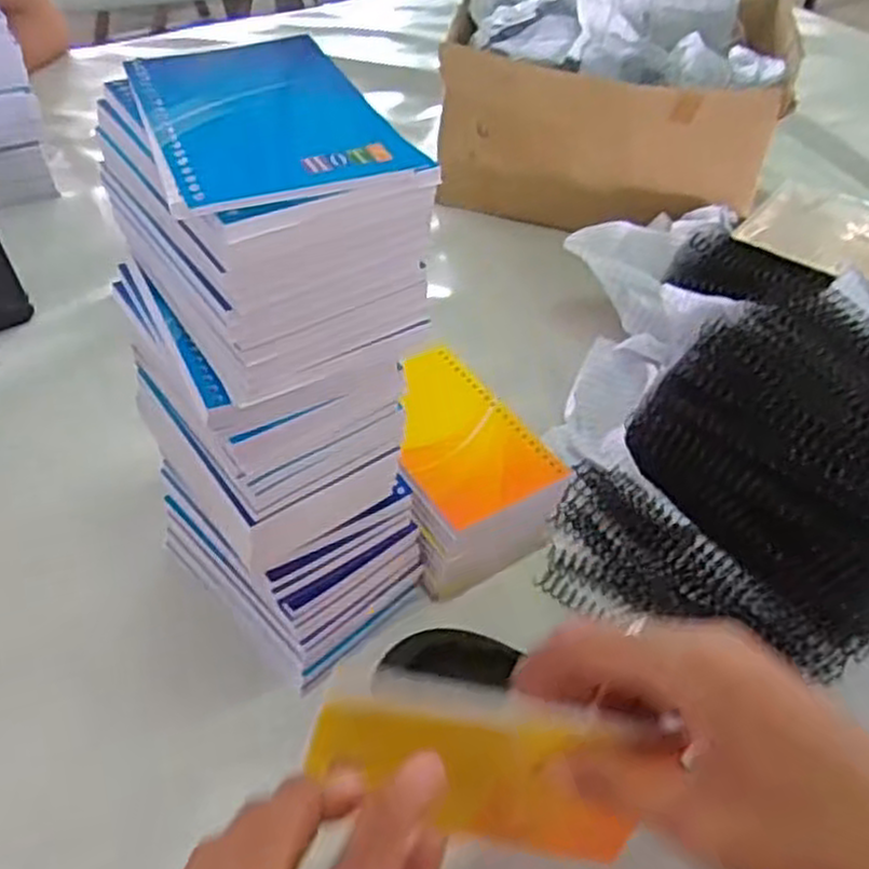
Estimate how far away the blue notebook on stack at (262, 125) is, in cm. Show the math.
Endpoints: (168, 203), (434, 162)
Real size ≈ 10.0 cm
Apparent size = √((434 − 168)² + (203 − 162)²) = 269 px
Focal length ≈ 820 px
Depth = focal length × real size ÷ apparent size = 820 × 10.0 ÷ 269 = 30.5 cm
